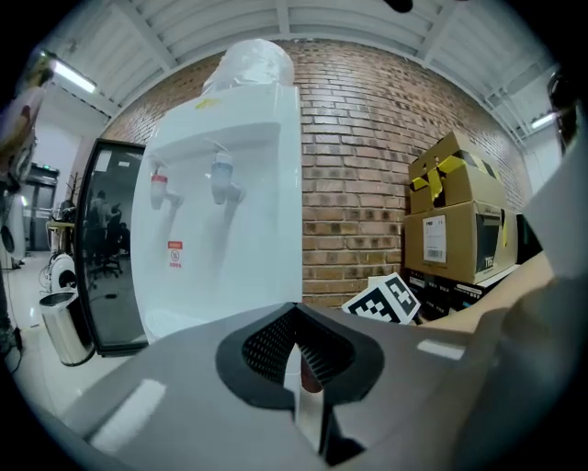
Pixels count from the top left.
The spot at pixel x=359, y=126 vs the spot at pixel x=244, y=130: is the first one farther from the camera?
A: No B: Yes
B
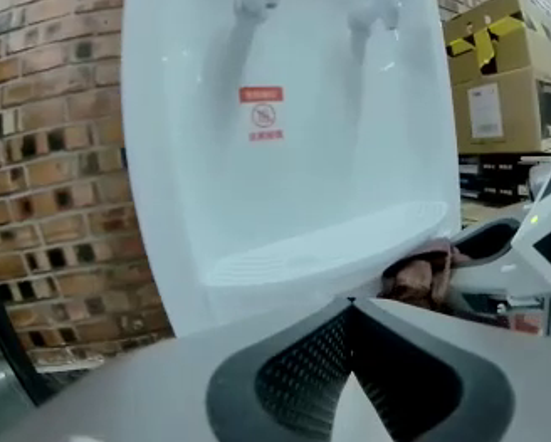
The spot at pixel x=279, y=52 vs the spot at pixel x=482, y=305: is the first one farther from the camera?
A: Yes B: No
A
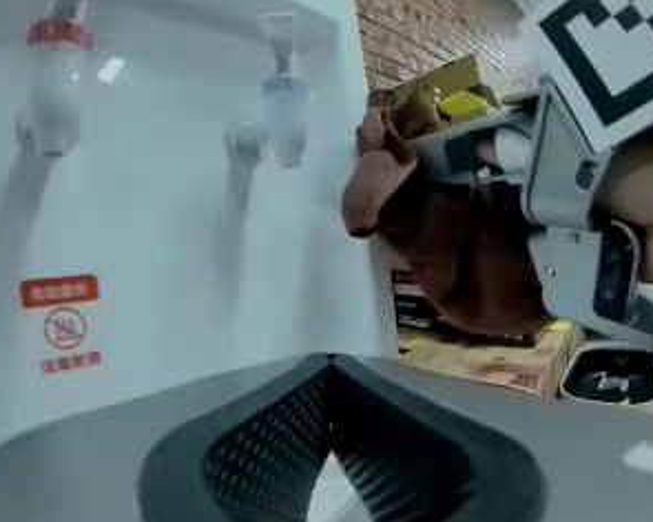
The spot at pixel x=125, y=286 vs the spot at pixel x=233, y=200: is the first one farther from the camera?
A: No B: Yes
A
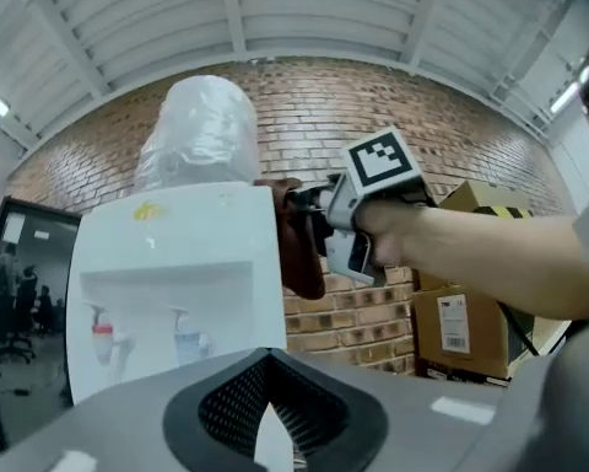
The spot at pixel x=382, y=199 vs the spot at pixel x=236, y=138: is the first one farther from the camera?
A: No B: Yes
A
